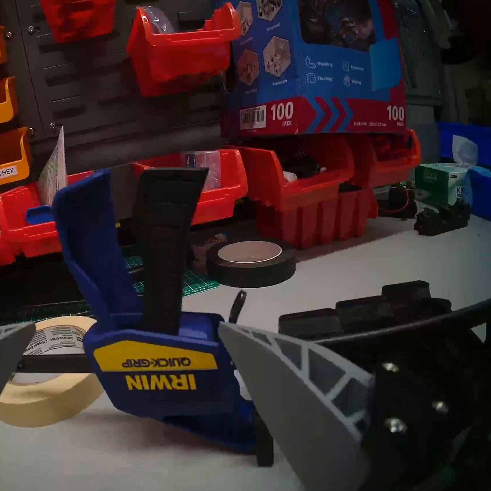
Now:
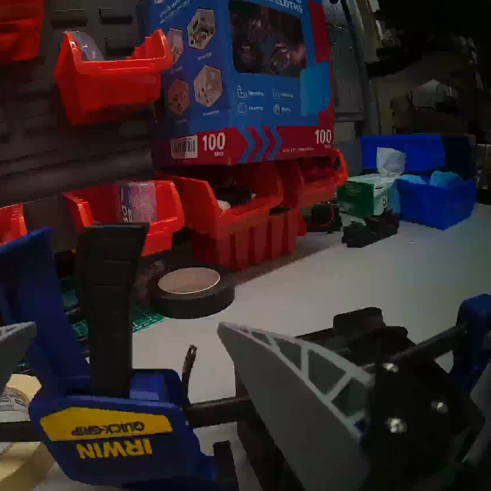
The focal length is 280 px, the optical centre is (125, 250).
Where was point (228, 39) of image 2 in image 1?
[295, 11]
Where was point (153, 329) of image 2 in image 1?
[208, 293]
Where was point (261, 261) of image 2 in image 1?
[328, 240]
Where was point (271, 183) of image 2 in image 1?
[341, 157]
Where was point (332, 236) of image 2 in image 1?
[405, 223]
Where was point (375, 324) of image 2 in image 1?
[421, 295]
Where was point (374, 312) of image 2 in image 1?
[422, 285]
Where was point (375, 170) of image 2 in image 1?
[451, 159]
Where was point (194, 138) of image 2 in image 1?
[262, 108]
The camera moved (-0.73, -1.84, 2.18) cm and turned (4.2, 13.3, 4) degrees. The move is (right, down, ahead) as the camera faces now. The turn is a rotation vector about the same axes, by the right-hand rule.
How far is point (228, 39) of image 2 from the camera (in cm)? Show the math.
Same point in image 1: (295, 11)
Lens distortion: too large to triangulate
Estimated depth ≈ 23.9 cm
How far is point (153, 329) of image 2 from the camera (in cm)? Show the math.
Same point in image 1: (208, 293)
Lens distortion: small
Corrected for the turn = (208, 293) rotated by (-4.2, -13.3, -4) degrees = (145, 309)
Disparity in y = 309 − 329 = -20 px
Pixels from centre = 309 − 250 = 59 px
Depth = (focal length × move down − pixels from centre × move ahead) / disparity = (280 × (-1.84) − 59 × 2.18) / (-20) = (-515.2 − 128.62) / (-20) = -643.82 / (-20) = 32.2 cm
